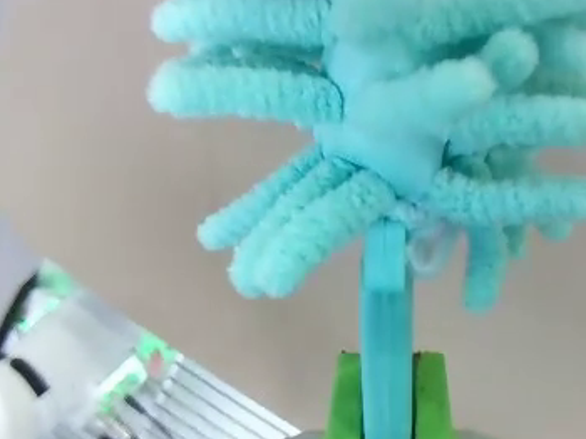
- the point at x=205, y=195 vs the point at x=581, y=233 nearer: the point at x=581, y=233
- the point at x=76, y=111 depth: 0.584 m
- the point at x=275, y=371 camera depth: 0.588 m
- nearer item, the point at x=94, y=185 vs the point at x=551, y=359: the point at x=551, y=359
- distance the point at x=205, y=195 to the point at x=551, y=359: 0.350 m
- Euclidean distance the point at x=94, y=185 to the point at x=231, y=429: 0.407 m
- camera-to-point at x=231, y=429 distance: 0.813 m
